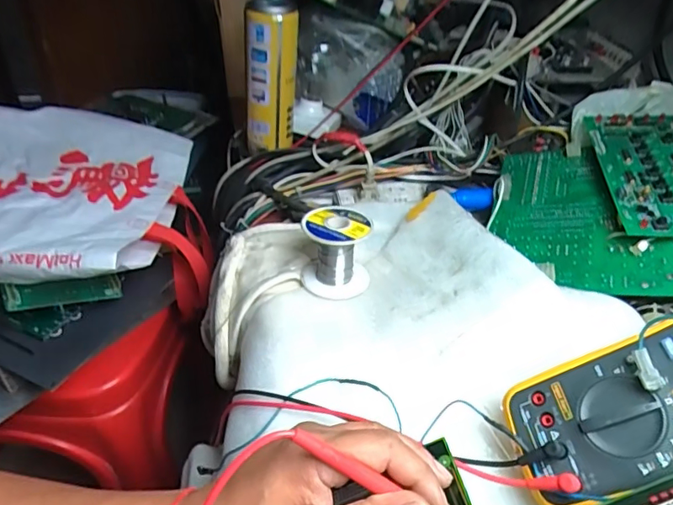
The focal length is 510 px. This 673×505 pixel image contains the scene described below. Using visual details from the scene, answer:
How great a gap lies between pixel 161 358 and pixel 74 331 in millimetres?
147

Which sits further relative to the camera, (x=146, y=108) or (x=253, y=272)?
(x=146, y=108)

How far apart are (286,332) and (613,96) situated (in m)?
0.496

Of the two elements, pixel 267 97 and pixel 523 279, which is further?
pixel 267 97

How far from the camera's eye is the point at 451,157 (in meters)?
0.649

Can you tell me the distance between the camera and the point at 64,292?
58.2 cm

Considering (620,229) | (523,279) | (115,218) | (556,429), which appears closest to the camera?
(556,429)

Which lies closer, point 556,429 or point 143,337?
point 556,429

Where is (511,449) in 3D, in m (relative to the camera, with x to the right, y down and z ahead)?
(0.110, 0.124, 0.324)

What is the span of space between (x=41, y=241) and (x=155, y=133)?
0.911 ft

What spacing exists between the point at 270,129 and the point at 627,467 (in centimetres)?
56.1

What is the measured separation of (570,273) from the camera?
1.465 ft

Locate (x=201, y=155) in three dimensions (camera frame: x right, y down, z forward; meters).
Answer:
(-0.246, -0.177, 0.935)

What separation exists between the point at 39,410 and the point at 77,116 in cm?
39.3

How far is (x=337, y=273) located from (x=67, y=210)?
0.335 m

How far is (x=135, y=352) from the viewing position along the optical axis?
683mm

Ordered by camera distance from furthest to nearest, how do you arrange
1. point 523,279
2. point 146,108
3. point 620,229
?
point 146,108
point 620,229
point 523,279

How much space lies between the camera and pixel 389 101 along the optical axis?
769 millimetres

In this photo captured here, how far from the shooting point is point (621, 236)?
1.485 ft

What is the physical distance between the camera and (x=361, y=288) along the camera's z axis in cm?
49.0

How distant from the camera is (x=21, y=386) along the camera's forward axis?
615mm

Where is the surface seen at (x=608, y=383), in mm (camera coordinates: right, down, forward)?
(162, 78, 305)

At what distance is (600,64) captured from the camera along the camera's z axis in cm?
66.7
